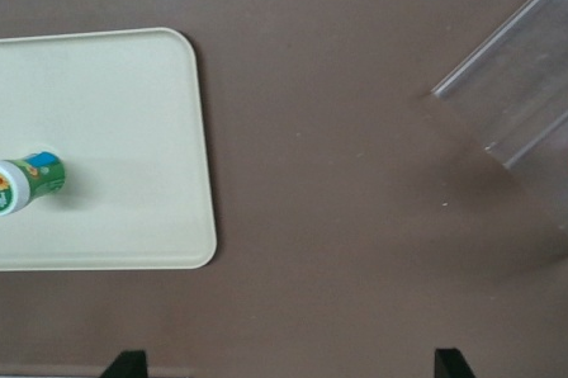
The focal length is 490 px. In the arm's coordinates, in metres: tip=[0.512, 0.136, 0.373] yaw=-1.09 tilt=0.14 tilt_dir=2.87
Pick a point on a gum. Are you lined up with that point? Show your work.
Gum: pixel (14, 182)
Where the gripper would land: (350, 152)
Offset right in the picture ≈ -0.326 m
Offset up in the picture ≈ -0.014 m
Picture right, in the arm's axes = (cos(yaw), sin(yaw)) = (cos(-1.09), sin(-1.09)) = (0.462, -0.887)
Picture up, in the arm's axes = (-sin(yaw), cos(yaw)) = (0.887, 0.462)
Move = offset right * picture right + offset up * picture up = -0.326 * (0.462, -0.887) + (-0.014) * (0.887, 0.462) = (-0.163, 0.283) m
Target = tip + move = (0.512, 0.136) + (-0.163, 0.283) = (0.349, 0.419) m
Distance to move = sqrt((-0.163)^2 + 0.283^2) = 0.327 m
Lined up (within 0.02 m)? 0.327 >= 0.02, so no
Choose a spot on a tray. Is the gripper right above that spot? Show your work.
Tray: pixel (141, 133)
Where the gripper would land: (350, 152)
Offset right in the picture ≈ -0.231 m
Offset up in the picture ≈ 0.022 m
Picture right, in the arm's axes = (cos(yaw), sin(yaw)) = (cos(-1.09), sin(-1.09)) = (0.462, -0.887)
Picture up, in the arm's axes = (-sin(yaw), cos(yaw)) = (0.887, 0.462)
Move = offset right * picture right + offset up * picture up = -0.231 * (0.462, -0.887) + 0.022 * (0.887, 0.462) = (-0.087, 0.215) m
Target = tip + move = (0.512, 0.136) + (-0.087, 0.215) = (0.425, 0.351) m
Distance to move = sqrt((-0.087)^2 + 0.215^2) = 0.232 m
Lined up (within 0.02 m)? 0.232 >= 0.02, so no
